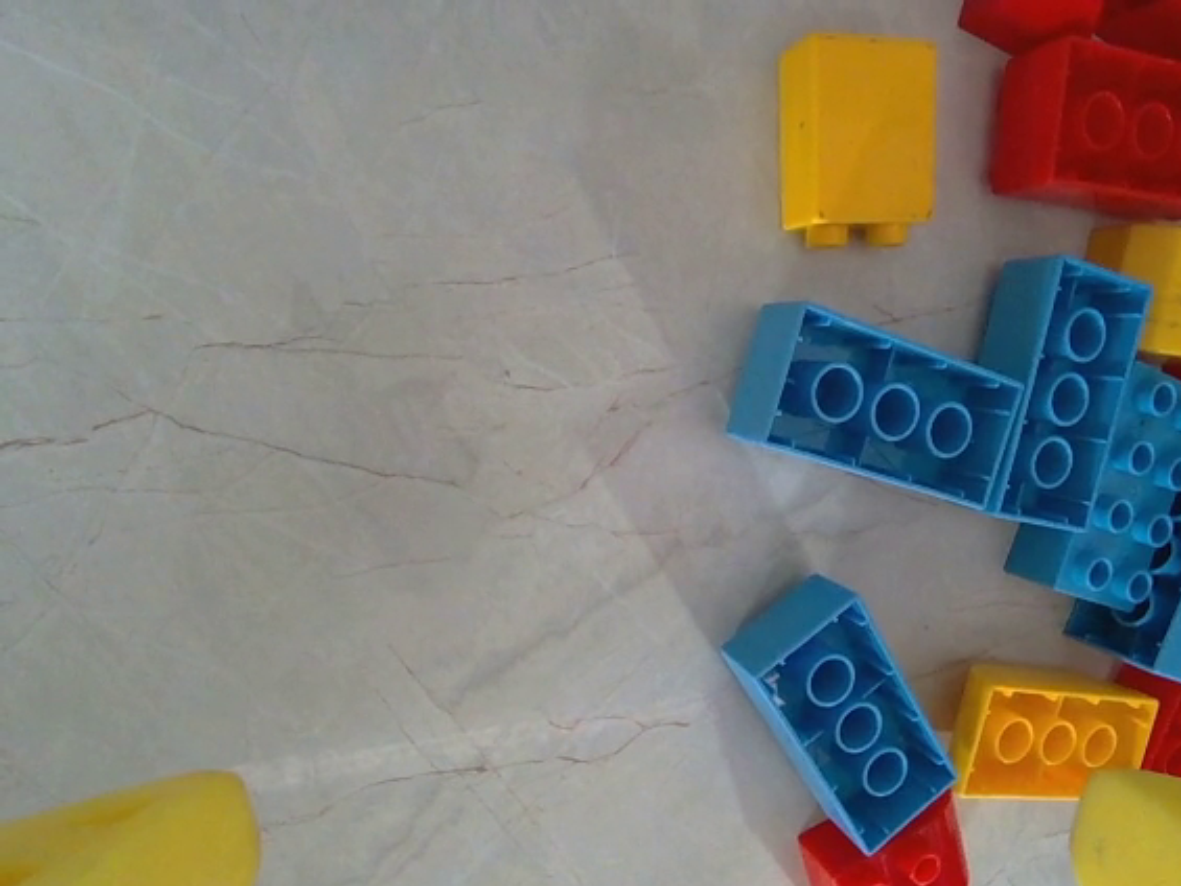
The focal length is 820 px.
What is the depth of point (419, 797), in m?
0.19
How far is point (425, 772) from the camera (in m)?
0.19
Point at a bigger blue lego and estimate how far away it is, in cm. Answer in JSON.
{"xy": [816, 667], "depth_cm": 19.0}
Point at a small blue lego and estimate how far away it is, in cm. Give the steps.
Location: (1098, 565)
Opposite edges: (1071, 594), (1155, 368)
Apparent size = √((1155 - 1071)² + (594 - 368)²) = 241 px
True size ≈ 6.3 cm
Depth = focal length × true size / apparent size = 820 × 6.3 / 241 = 21.4 cm
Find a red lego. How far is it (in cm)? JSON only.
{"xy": [1113, 130], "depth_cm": 19.2}
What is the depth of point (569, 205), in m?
0.17
